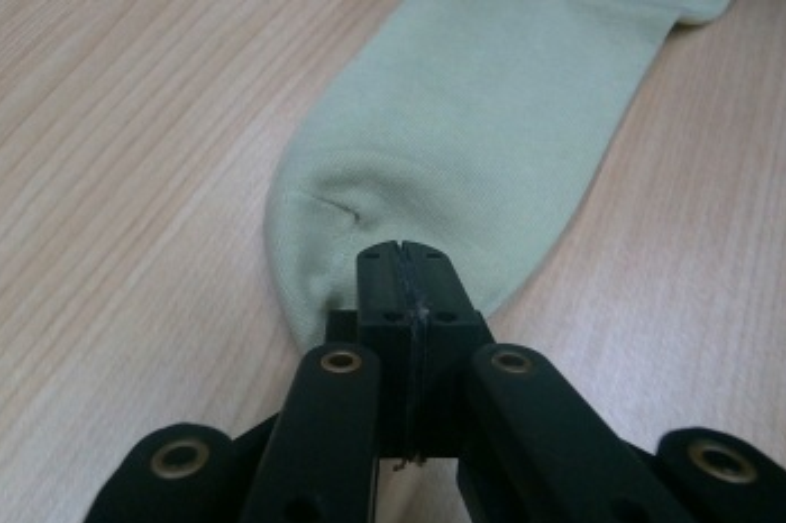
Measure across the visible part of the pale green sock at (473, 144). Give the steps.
Real span ≈ 7.8 cm
Endpoints: (355, 59), (570, 214)
Span in the image = √((570 − 355)² + (214 − 59)²) = 265 px
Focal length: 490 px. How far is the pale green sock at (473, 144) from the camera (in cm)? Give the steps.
Depth = focal length × real span ÷ span in the image = 490 × 7.8 ÷ 265 = 14.4 cm
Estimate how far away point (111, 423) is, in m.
0.105
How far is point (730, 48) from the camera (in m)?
0.150
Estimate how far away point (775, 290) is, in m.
0.114
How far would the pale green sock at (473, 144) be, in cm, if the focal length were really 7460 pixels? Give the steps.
Depth = focal length × real span ÷ span in the image = 7460 × 7.8 ÷ 265 = 219.6 cm
